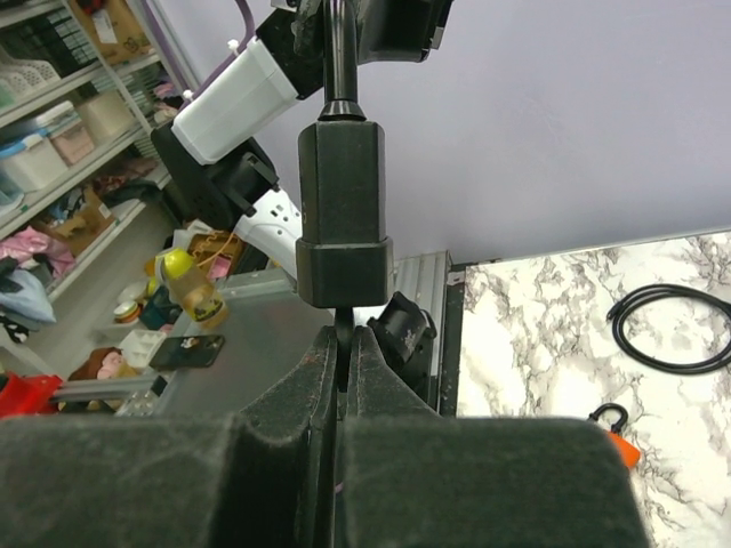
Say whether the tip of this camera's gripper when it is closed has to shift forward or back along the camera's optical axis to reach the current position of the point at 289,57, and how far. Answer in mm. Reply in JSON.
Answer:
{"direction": "forward", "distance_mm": 171}

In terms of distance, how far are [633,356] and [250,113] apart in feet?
1.694

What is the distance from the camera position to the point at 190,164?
0.451 m

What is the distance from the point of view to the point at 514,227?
30.25 inches

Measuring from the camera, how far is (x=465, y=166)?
711 millimetres

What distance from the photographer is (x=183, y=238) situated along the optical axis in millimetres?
2345

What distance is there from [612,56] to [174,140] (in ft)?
1.800

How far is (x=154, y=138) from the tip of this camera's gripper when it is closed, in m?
0.398

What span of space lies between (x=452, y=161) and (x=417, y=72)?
147mm

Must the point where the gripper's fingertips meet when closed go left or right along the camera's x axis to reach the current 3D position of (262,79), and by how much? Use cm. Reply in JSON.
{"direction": "left", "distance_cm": 7.9}

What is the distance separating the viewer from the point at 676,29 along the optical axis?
54.6 cm

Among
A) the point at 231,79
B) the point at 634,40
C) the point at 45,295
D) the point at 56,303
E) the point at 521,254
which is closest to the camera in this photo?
the point at 231,79

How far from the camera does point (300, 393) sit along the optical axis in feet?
0.292

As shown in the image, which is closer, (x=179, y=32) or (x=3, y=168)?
(x=179, y=32)

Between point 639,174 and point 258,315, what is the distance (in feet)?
2.301

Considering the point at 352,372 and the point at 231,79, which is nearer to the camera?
the point at 352,372

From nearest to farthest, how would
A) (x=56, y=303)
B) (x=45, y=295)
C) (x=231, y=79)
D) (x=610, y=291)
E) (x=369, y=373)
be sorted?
(x=369, y=373)
(x=231, y=79)
(x=610, y=291)
(x=45, y=295)
(x=56, y=303)

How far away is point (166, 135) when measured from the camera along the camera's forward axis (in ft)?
1.444

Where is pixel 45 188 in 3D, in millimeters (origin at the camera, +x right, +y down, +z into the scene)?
(-1358, -368, 1860)

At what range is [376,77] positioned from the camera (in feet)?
2.118

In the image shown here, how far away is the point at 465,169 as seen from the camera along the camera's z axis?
2.346 feet

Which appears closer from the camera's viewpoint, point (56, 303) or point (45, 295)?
point (45, 295)

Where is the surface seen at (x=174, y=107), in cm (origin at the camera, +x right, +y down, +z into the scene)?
(-96.0, -83.3, 219.7)

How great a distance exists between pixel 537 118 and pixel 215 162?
0.456 m

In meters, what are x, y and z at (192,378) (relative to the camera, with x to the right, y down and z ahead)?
(-0.320, 0.185, 0.810)

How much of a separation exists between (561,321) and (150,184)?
7.787ft

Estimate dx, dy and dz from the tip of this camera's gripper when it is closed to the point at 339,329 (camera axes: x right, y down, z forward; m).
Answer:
(-0.002, -0.004, -0.016)
